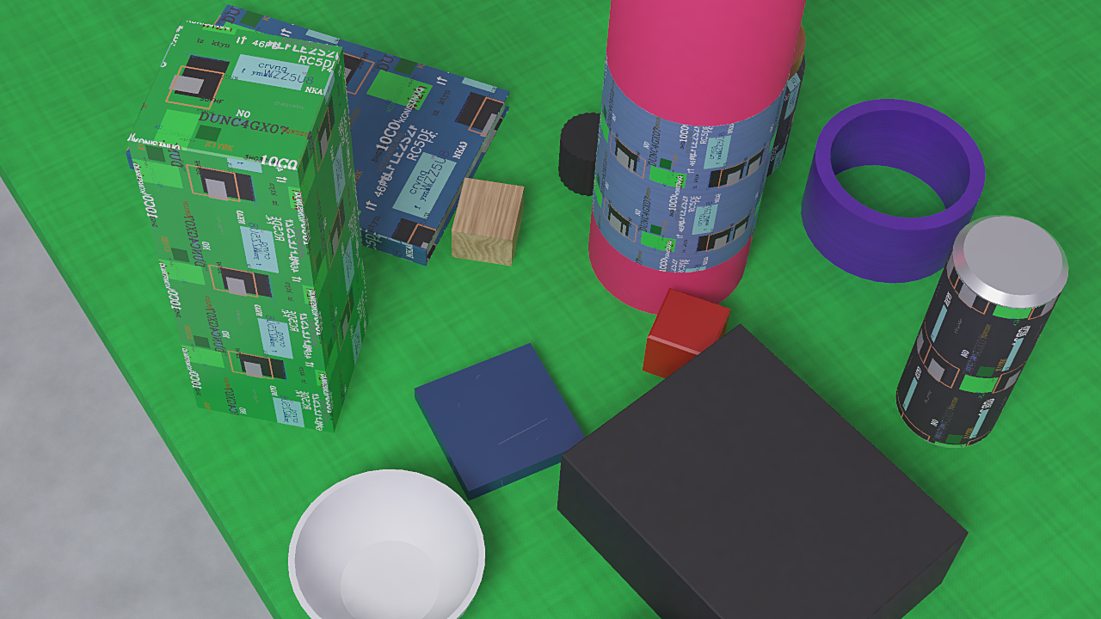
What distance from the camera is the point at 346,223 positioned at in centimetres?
78.2

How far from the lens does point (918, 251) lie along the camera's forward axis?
0.89 meters

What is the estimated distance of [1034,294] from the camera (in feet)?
2.44

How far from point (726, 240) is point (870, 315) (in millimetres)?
105

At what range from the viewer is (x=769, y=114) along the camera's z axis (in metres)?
0.78

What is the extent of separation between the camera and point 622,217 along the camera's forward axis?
0.84 meters

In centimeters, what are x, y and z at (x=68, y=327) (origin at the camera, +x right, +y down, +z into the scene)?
(-50.5, 1.9, 173.8)

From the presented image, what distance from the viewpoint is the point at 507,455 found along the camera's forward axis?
829 millimetres

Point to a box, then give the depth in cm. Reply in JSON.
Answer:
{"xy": [753, 499], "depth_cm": 76.8}

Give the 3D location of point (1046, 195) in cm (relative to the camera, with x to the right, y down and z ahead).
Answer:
(28.5, -6.5, 95.1)

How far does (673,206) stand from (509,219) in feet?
0.38

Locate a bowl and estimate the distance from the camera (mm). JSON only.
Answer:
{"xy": [387, 549], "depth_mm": 804}

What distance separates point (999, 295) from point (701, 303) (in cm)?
16.7

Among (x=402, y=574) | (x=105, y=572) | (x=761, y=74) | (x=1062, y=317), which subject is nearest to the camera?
(x=761, y=74)

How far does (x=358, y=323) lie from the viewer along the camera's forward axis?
0.85m

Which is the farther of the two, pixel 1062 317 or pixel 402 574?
pixel 1062 317

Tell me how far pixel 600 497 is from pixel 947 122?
1.019ft

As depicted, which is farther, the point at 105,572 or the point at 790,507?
the point at 105,572

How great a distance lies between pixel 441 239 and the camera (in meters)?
0.92
